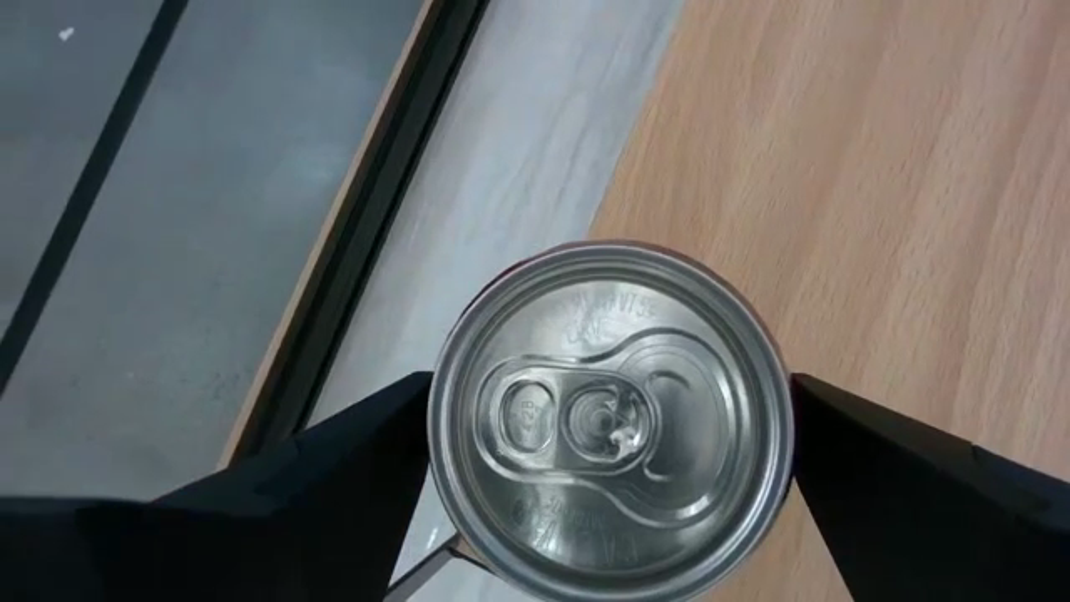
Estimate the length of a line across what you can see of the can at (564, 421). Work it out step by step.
Physical span ≈ 5.2 cm
Edges: (428, 421), (793, 421)
Apparent span = 793 - 428 = 365 px
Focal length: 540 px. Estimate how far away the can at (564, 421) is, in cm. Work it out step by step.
Distance from the camera = focal length · physical span / apparent span = 540 · 5.2 / 365 = 7.7 cm
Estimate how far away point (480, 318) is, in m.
0.081
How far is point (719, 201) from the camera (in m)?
0.206
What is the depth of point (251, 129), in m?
1.162
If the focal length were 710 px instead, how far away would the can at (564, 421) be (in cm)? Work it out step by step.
Distance from the camera = focal length · physical span / apparent span = 710 · 5.2 / 365 = 10.1 cm
